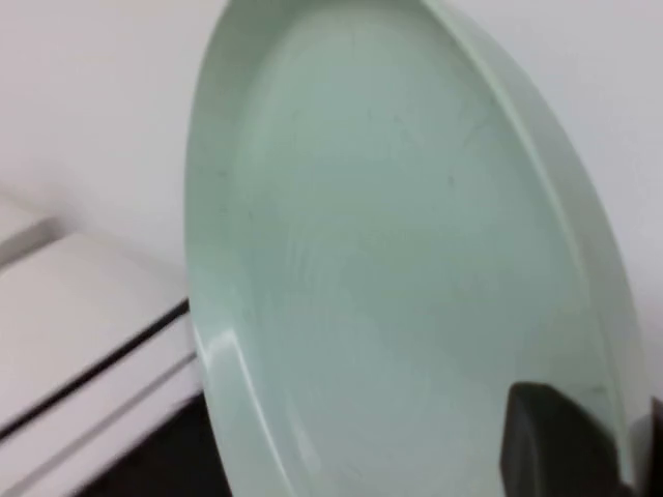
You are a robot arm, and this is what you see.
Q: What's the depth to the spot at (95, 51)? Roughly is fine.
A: 57 cm.
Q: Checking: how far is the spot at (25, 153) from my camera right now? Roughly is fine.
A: 75 cm.
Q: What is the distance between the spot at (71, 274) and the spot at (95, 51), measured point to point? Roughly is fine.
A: 23 cm.
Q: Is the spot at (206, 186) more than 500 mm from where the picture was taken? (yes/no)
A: No.
